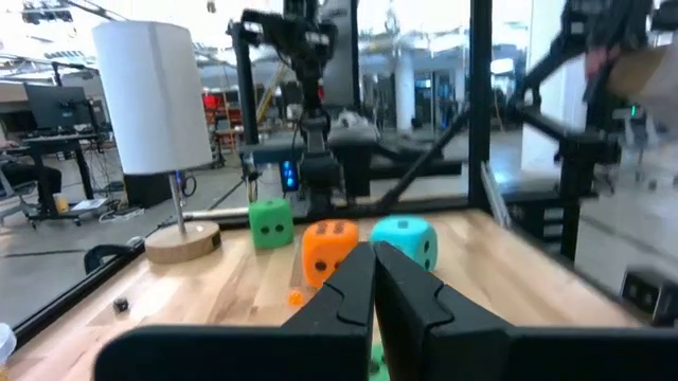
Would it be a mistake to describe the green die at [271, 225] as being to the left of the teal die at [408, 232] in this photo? no
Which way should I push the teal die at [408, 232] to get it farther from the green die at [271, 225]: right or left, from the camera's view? right
